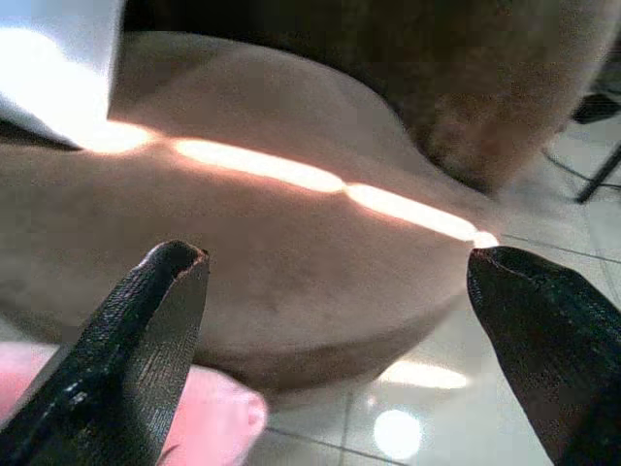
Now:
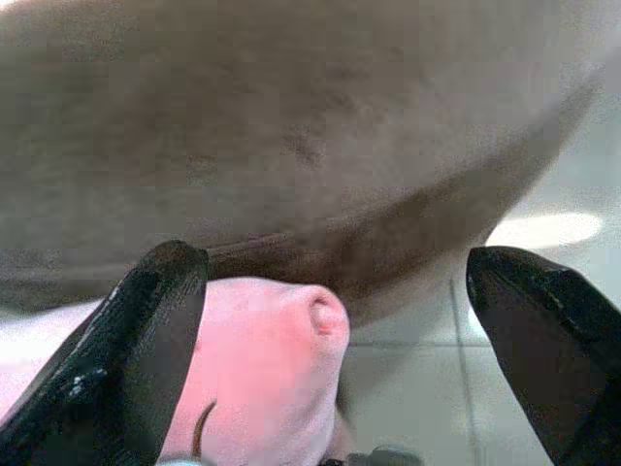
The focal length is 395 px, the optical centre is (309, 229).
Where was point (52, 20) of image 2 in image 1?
[155, 181]
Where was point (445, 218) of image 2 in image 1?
[344, 361]
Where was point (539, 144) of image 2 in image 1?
[408, 333]
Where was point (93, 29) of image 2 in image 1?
[177, 195]
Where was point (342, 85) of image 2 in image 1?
[304, 277]
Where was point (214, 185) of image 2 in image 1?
[218, 312]
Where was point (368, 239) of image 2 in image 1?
[293, 363]
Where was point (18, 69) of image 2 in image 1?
[126, 205]
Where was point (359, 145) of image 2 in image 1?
[304, 313]
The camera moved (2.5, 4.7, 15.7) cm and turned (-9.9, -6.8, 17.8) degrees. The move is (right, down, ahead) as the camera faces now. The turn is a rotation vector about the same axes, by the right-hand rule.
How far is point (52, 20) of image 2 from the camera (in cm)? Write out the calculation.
In image 1: (155, 181)
Lens distortion: small
Without the rotation = (155, 181) rotated by (9.9, 6.8, -17.8) degrees = (186, 156)
Disparity in y = 156 − 20 = 136 px
Pixels from centre = 156 − 229 = -73 px
Depth = (focal length × move down − pixels from centre × move ahead) / disparity = (395 × 4.7 − (-73) × 15.7) / 136 = (1856.5 − (-1146.1)) / 136 = 3002.6 / 136 = 22.1 cm
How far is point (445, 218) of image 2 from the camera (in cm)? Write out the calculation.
In image 1: (344, 361)
Lens distortion: small
Without the rotation = (344, 361) rotated by (9.9, 6.8, -17.8) degrees = (417, 268)
Disparity in y = 268 − 218 = 50 px
Pixels from centre = 268 − 229 = 39 px
Depth = (focal length × move down − pixels from centre × move ahead) / disparity = (395 × 4.7 − 39 × 15.7) / 50 = (1856.5 − 612.3) / 50 = 1244.2 / 50 = 24.9 cm
